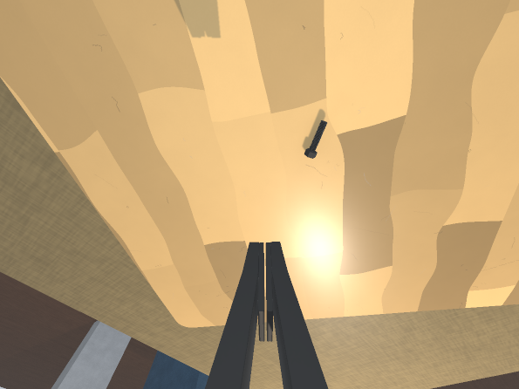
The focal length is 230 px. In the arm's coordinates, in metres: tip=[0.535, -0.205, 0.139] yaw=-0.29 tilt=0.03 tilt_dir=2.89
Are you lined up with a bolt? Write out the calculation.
Bolt: at (316, 140)
Spot straight below the gripper: (267, 178)
Offset right in the image ~ 0.035 m
Offset up in the image ~ 0.033 m
Image right, in the arm's axes = (cos(yaw), sin(yaw)) = (cos(-0.29), sin(-0.29)) = (0.958, -0.286)
Image up, in the arm's axes = (-sin(yaw), cos(yaw)) = (0.286, 0.958)
Move = offset right * image right + offset up * image up = 0.035 * (0.958, -0.286) + 0.033 * (0.286, 0.958) = (0.043, 0.022) m
New position = tip + move = (0.535, -0.205) + (0.043, 0.022) = (0.578, -0.183) m
Length of the move = sqrt(0.043**2 + 0.022**2) = 0.048 m
Lined up (within 0.02 m)? 0.048 >= 0.02, so no
